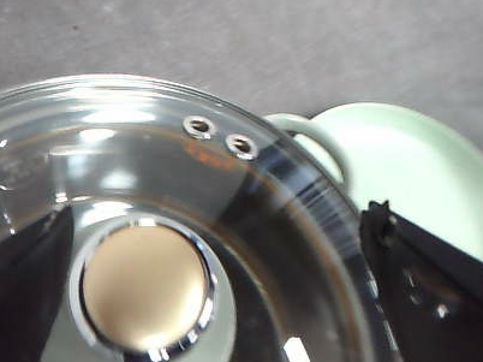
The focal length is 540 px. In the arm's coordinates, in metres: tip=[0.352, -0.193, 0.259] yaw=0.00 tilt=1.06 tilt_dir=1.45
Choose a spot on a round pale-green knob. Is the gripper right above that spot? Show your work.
Round pale-green knob: pixel (144, 289)
Spot straight below the gripper: (185, 298)
Offset right in the image ≈ -0.013 m
Offset up in the image ≈ 0.002 m
Image right, in the arm's axes = (cos(yaw), sin(yaw)) = (cos(0.00), sin(0.00)) = (1.000, 0.000)
Image up, in the arm's axes = (-sin(yaw), cos(yaw)) = (0.000, 1.000)
Move = offset right × image right + offset up × image up = -0.013 × (1.000, 0.000) + 0.002 × (0.000, 1.000) = (-0.013, 0.002) m
Goal = tip + move = (0.352, -0.193) + (-0.013, 0.002) = (0.339, -0.191) m
Distance to move = √((-0.013)² + 0.002²) = 0.013 m
Lined up (within 0.02 m)? 0.013 < 0.02, so yes
